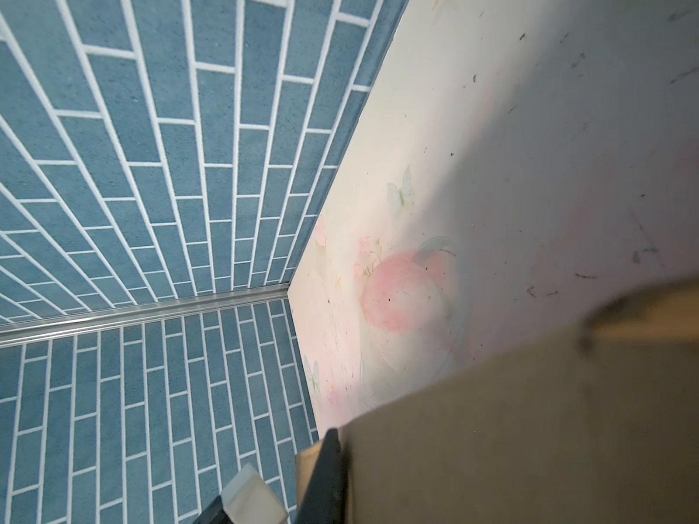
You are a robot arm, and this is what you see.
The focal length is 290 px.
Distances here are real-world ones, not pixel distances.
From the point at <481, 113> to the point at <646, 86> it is 8.6 centimeters.
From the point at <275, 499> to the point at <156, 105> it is 34.5 centimeters.
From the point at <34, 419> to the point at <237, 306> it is 41.9 centimeters.
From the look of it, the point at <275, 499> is 14.9 centimeters from the camera.
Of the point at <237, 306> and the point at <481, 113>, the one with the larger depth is the point at <237, 306>.
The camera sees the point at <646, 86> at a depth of 13.2 centimeters.
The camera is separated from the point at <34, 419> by 54.7 centimeters.
